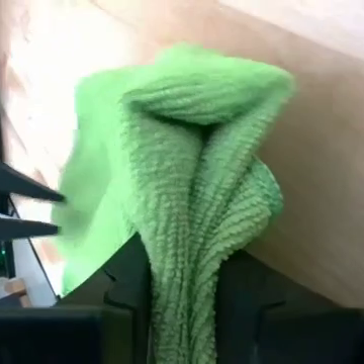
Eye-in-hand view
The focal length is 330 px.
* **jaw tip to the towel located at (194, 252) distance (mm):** 25
